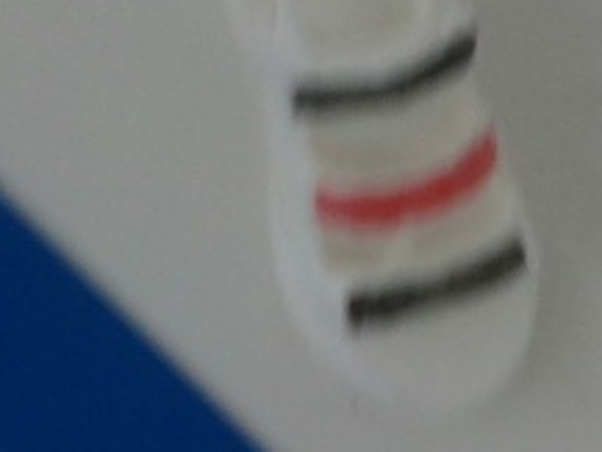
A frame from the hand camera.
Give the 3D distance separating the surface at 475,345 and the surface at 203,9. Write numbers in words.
Ten centimetres
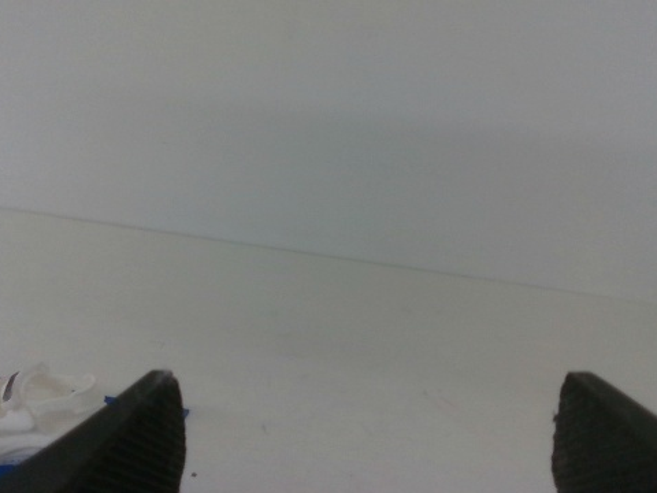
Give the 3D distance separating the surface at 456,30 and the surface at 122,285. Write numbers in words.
Forty centimetres
